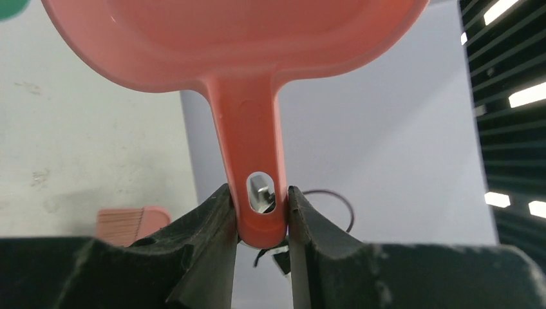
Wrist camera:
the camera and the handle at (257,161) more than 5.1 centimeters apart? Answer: yes
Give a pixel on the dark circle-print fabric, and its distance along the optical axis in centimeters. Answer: no dark circle-print fabric visible
